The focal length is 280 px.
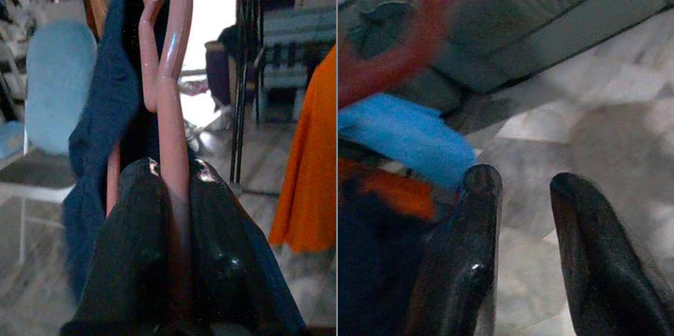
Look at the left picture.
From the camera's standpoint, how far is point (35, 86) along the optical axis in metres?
0.951

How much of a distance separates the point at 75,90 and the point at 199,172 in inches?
35.61

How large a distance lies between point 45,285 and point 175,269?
111.7cm

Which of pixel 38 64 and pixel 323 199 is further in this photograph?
pixel 38 64

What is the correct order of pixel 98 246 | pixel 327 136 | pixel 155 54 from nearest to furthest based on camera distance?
pixel 98 246 → pixel 155 54 → pixel 327 136

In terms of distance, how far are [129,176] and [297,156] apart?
2.297 feet

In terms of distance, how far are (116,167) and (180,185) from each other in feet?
0.162

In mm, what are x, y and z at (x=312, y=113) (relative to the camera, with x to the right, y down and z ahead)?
(313, -119, 632)

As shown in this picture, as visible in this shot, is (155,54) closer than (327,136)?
Yes

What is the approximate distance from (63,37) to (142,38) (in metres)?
0.904

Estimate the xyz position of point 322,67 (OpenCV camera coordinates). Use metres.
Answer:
(0.319, -0.208, 0.602)

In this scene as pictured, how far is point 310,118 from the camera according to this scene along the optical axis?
63.9cm

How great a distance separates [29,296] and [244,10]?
1.326 m

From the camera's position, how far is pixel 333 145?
0.663 m

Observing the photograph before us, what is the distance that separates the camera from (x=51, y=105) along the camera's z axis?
929mm

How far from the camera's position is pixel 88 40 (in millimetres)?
876

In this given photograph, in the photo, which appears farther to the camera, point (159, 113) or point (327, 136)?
point (327, 136)

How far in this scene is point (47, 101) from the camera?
934 millimetres

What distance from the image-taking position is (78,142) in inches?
6.84

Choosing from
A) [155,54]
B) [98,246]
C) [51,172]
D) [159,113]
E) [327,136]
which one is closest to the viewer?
[98,246]

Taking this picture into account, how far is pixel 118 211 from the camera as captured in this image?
6.5 cm

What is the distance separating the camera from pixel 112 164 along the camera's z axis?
0.120m

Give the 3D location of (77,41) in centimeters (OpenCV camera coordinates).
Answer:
(-28.7, -40.0, 86.9)
